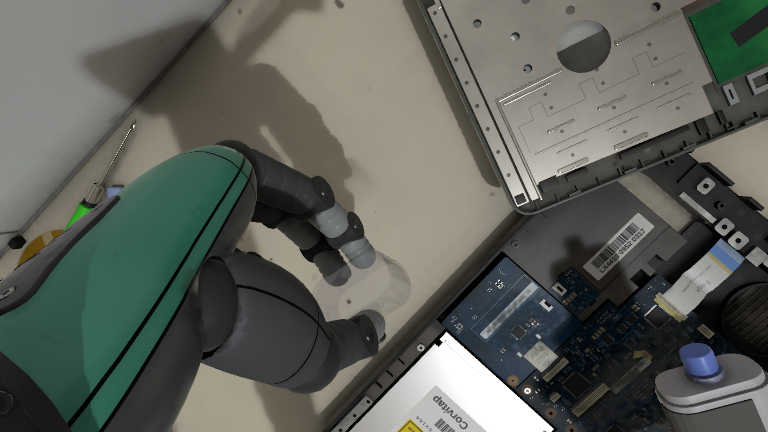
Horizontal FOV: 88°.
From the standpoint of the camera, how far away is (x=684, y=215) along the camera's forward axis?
0.285 meters

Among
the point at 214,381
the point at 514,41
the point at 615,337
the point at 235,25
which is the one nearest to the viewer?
the point at 514,41

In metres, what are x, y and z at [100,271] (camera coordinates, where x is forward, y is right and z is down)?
(0.075, -0.053, 0.010)

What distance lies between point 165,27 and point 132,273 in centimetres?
29.7

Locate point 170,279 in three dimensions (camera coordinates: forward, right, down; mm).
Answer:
(81, -43, 13)

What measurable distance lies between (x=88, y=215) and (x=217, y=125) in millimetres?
261

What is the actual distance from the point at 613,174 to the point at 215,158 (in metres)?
0.230

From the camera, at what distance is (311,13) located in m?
0.314

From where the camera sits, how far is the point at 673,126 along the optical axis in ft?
0.779

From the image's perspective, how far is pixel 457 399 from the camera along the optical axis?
307mm

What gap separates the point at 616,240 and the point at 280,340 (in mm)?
259

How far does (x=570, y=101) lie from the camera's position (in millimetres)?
245

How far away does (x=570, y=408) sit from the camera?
0.295 metres

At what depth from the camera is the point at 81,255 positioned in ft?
0.258

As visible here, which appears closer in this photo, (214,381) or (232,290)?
(232,290)

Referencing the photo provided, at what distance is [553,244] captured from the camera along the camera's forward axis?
287 millimetres

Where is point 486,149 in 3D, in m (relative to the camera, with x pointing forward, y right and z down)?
(0.253, 0.065, -0.042)

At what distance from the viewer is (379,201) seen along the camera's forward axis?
12.57 inches

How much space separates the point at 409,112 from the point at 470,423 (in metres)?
0.243

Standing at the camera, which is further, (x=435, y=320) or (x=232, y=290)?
(x=435, y=320)

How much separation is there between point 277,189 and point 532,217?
19.6 centimetres

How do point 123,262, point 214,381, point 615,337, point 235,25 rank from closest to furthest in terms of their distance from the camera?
point 123,262 < point 615,337 < point 235,25 < point 214,381

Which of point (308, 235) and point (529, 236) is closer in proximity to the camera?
point (308, 235)
